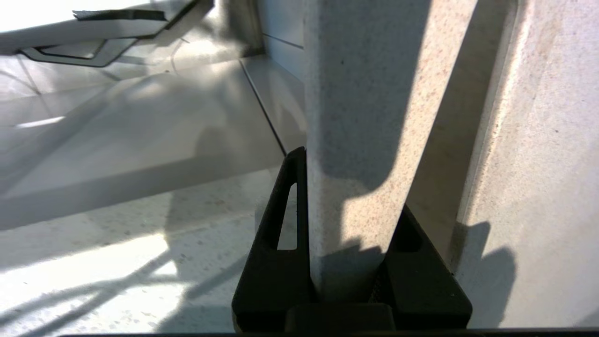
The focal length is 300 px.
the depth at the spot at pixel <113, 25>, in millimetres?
Estimated at 564 millimetres.
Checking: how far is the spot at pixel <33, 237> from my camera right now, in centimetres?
14.5 centimetres from the camera.
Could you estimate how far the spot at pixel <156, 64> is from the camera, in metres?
Close to 0.732 metres.
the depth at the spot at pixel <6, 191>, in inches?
9.8 inches from the camera.
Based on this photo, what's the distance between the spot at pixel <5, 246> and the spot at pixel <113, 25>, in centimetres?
roughly 56.8 centimetres
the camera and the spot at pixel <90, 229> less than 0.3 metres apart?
yes
